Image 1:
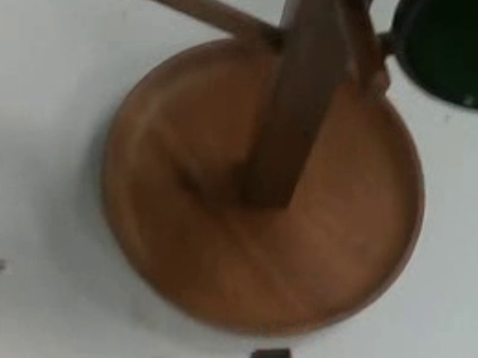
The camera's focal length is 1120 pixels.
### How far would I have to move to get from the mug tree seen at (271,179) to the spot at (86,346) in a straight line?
4.2 inches

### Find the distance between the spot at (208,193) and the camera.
20.4 inches

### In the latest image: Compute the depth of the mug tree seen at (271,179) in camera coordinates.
19.3 inches

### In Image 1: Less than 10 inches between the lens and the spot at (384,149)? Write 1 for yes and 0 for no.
0

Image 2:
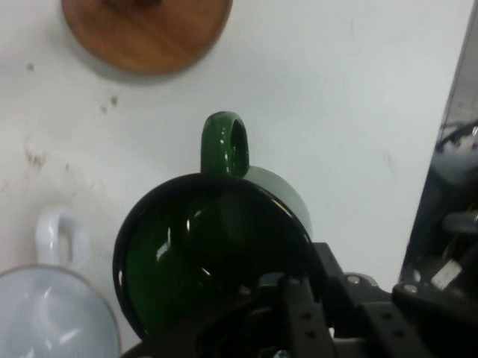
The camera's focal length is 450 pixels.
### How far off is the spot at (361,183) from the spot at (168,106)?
7.1 inches

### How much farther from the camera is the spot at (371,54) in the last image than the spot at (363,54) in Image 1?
3.6 inches

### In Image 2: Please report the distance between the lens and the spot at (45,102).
15.9 inches

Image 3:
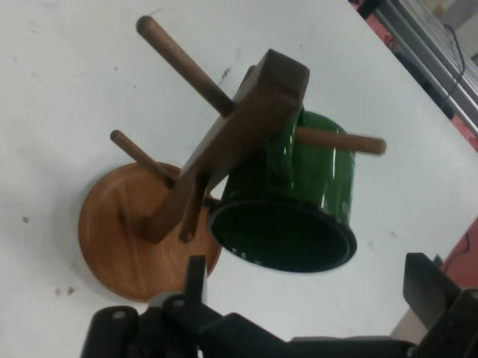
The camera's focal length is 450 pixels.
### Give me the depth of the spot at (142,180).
19.1 inches

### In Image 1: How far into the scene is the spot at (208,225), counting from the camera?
20.2 inches

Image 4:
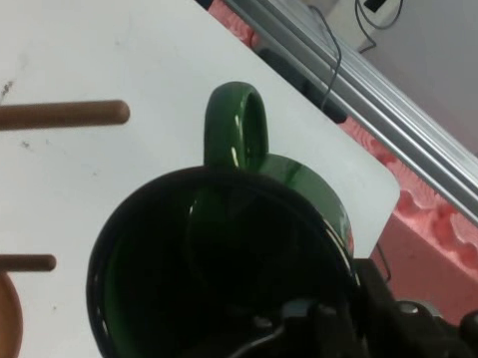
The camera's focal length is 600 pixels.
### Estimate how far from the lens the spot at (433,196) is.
43.5 inches

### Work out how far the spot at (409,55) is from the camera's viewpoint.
41.1 inches

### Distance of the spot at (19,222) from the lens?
19.7 inches

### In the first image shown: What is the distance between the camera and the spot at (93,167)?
20.8 inches

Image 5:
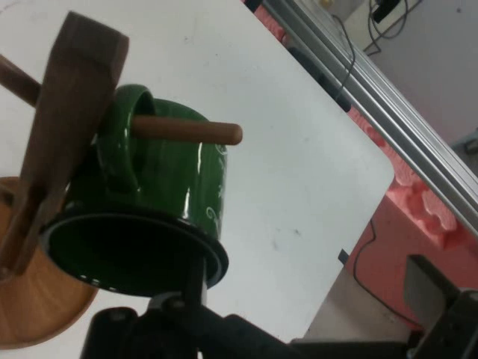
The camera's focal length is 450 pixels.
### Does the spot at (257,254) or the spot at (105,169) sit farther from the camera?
the spot at (257,254)

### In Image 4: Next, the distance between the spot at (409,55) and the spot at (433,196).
10.3 inches

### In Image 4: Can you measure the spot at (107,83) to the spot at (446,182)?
22.1 inches

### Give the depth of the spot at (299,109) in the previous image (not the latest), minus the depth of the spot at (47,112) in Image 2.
12.5 inches

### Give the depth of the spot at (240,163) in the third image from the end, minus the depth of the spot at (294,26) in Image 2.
-5.3 inches

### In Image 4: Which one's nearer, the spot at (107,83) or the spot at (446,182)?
the spot at (107,83)

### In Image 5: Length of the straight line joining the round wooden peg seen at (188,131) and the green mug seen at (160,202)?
1.4 inches

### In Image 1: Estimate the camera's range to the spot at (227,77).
21.3 inches

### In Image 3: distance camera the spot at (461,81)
33.3 inches

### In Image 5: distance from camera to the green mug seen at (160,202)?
7.7 inches

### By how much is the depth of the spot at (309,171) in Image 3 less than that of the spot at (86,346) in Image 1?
9.7 inches

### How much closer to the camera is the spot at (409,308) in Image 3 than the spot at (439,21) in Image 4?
17.0 inches

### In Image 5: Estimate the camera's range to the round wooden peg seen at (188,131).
7.2 inches

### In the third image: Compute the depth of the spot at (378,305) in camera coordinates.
21.7 inches

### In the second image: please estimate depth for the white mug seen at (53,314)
15.2 inches

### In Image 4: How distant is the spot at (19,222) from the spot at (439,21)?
30.4 inches

